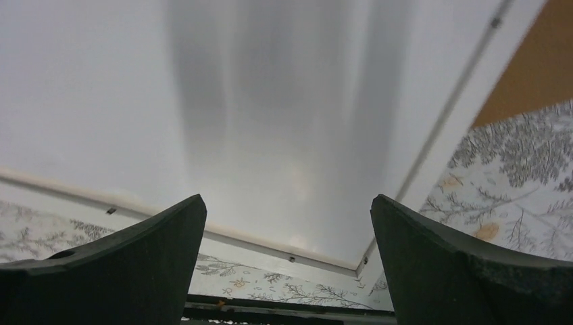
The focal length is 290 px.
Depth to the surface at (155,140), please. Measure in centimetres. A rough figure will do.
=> around 23 cm
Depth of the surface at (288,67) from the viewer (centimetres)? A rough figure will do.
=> around 20 cm
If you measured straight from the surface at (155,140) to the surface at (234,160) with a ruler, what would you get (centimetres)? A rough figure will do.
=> around 6 cm
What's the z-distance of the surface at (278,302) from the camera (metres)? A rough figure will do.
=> around 0.30 m
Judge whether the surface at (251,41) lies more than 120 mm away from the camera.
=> yes
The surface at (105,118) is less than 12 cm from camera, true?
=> no
